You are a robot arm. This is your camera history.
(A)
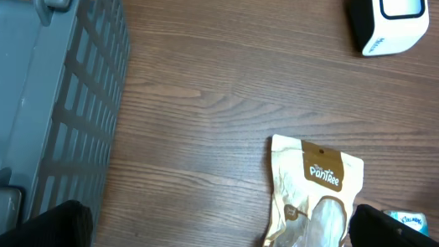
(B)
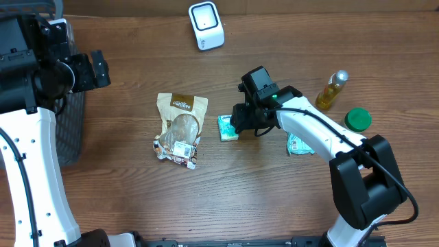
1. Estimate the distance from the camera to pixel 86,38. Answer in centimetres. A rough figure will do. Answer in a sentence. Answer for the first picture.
By my estimate, pixel 86,38 is 21 centimeters from the camera.
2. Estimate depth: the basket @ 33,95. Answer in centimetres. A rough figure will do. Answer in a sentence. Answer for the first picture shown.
Along the camera's viewing axis, the basket @ 33,95 is 15 centimeters out.
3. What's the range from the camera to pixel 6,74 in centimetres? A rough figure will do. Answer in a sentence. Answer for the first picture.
Pixel 6,74 has a depth from the camera of 38 centimeters.
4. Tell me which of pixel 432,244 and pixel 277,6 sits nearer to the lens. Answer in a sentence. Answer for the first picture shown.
Of pixel 277,6 and pixel 432,244, the one nearer the lens is pixel 432,244.
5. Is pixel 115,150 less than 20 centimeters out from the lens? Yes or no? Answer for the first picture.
no
